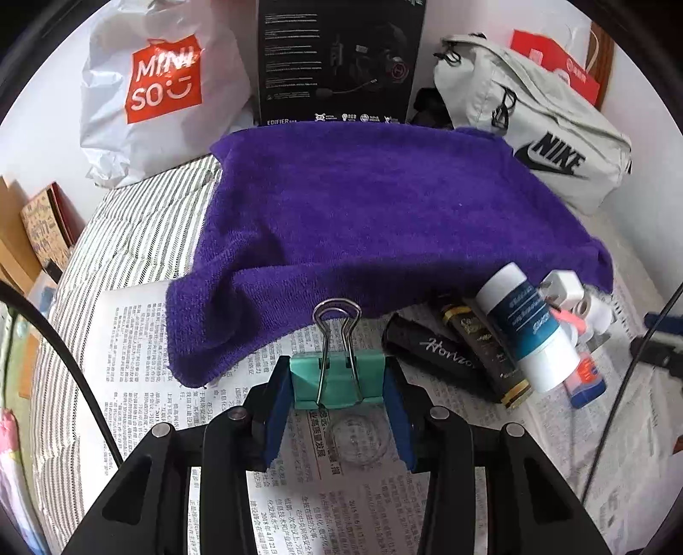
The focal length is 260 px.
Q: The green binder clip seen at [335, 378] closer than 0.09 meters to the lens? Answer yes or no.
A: no
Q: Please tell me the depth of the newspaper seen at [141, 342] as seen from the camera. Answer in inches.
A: Estimated at 5.0 inches.
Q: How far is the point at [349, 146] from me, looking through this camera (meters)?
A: Estimated at 0.248 meters.
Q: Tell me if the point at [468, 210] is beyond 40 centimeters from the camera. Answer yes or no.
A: no
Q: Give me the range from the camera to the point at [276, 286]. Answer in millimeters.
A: 117 millimeters, roughly.
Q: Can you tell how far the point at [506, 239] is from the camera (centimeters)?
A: Looks like 19.3 centimeters.
